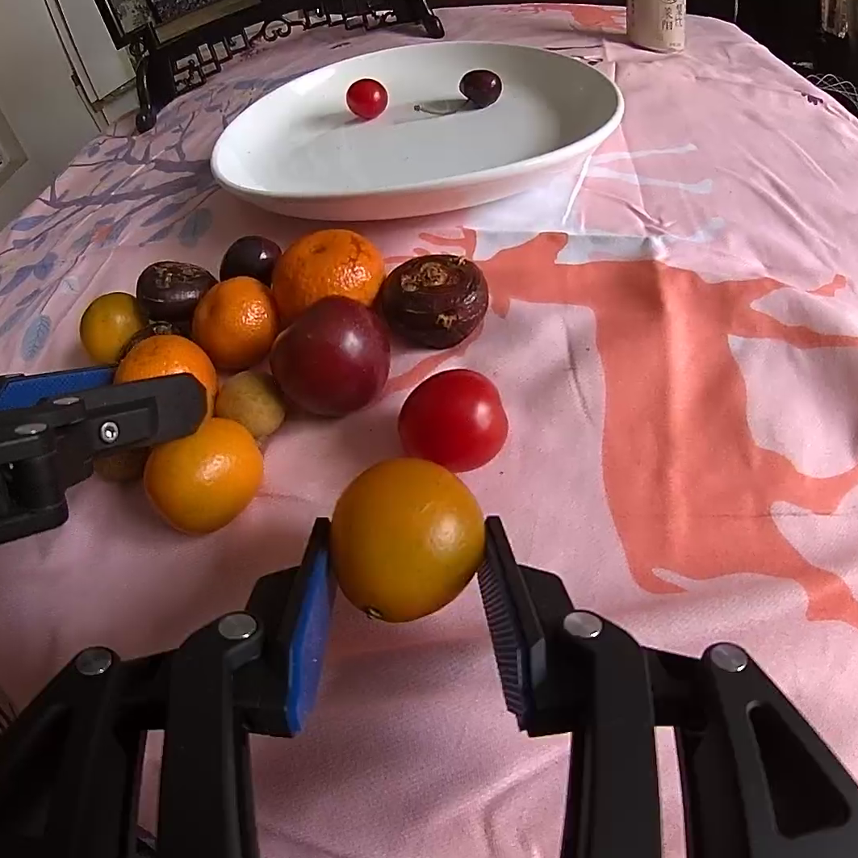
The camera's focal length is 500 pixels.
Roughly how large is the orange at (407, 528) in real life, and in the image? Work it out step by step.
Actual size ~ 3.6 cm
Edges: (407, 458), (407, 621)
Apparent size = 621 - 458 = 163 px
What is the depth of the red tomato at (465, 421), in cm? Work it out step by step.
Actual size ~ 3.1 cm
Edges: (406, 399), (506, 437)
Apparent size = sqrt((506 - 406)**2 + (437 - 399)**2) = 107 px
Distance from the camera = focal length * actual size / apparent size = 500 * 3.1 / 107 = 14.5 cm
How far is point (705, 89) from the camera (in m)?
0.285
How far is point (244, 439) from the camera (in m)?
0.152
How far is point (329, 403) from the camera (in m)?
0.158
